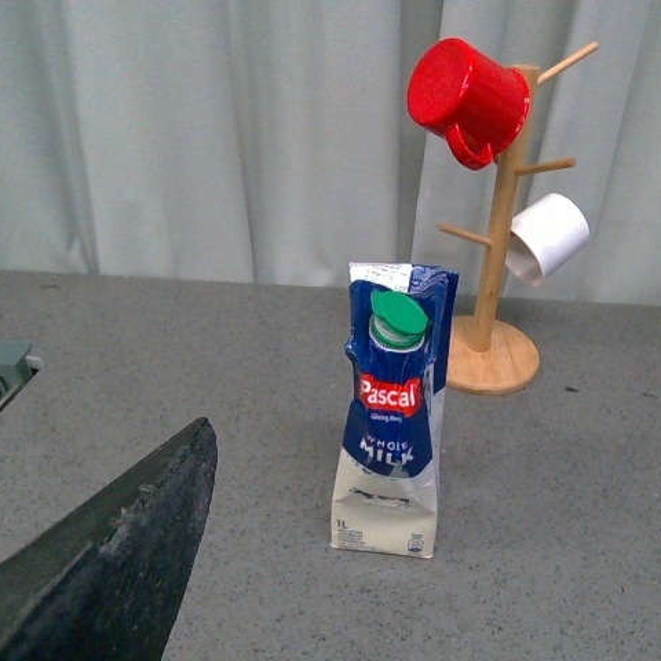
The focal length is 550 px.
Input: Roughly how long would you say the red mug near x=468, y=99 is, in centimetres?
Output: ~9.1 cm
